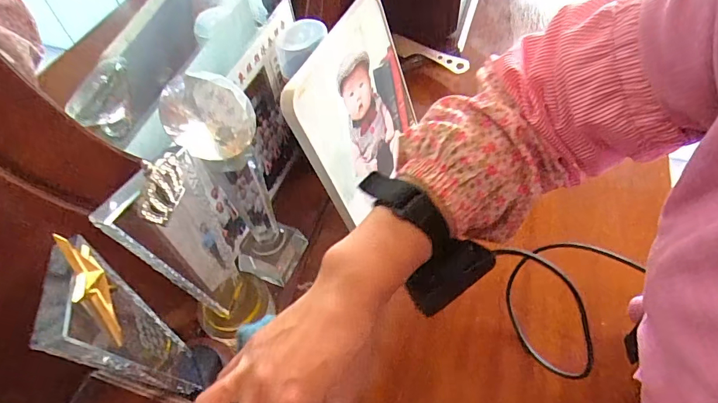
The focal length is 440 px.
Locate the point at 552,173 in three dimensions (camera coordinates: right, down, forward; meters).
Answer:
(0.151, -0.022, 0.346)

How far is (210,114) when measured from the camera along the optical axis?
417 mm

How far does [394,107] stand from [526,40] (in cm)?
25.3

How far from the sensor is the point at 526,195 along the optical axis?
329 millimetres

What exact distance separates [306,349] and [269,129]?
1.103 ft

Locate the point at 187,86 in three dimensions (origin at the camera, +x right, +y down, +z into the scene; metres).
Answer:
(-0.142, -0.095, 0.368)

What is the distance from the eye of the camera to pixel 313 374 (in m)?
0.269

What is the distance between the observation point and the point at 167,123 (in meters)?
0.372

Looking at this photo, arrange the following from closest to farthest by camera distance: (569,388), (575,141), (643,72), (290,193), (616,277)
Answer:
(643,72), (575,141), (569,388), (616,277), (290,193)

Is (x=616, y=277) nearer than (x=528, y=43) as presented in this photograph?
No

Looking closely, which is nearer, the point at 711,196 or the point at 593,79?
the point at 711,196

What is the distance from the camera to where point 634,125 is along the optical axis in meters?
0.278

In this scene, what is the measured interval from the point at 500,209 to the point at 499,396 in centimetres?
24.3

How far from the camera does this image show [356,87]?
19.32 inches

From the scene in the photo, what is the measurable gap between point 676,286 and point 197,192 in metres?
0.343

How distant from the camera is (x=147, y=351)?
12.58 inches

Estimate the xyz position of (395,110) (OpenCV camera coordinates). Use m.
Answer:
(0.048, -0.118, 0.577)

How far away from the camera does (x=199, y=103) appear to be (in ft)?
1.347

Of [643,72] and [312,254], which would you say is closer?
[643,72]

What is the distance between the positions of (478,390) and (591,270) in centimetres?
20.3

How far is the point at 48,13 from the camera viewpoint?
6.804ft

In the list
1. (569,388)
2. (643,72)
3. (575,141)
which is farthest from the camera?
(569,388)

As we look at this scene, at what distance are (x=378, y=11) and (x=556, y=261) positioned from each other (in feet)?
1.206
